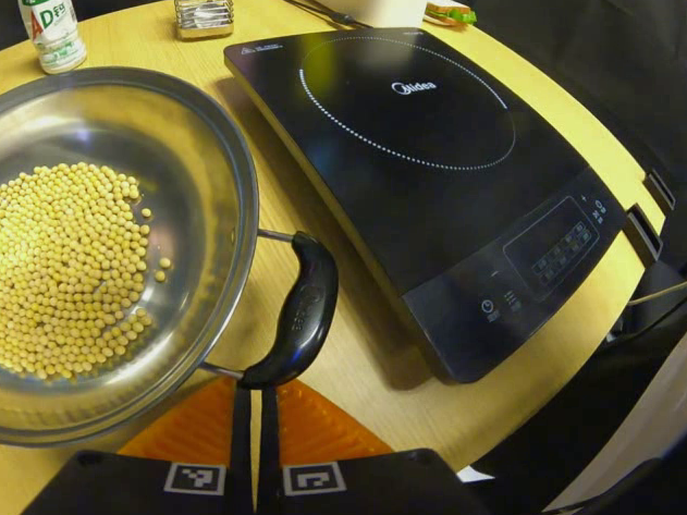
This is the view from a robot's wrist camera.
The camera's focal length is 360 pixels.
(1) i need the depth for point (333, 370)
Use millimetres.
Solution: 203
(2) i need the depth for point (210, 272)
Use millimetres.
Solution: 176
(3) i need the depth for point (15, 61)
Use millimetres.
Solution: 265
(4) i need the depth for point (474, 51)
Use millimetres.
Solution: 441
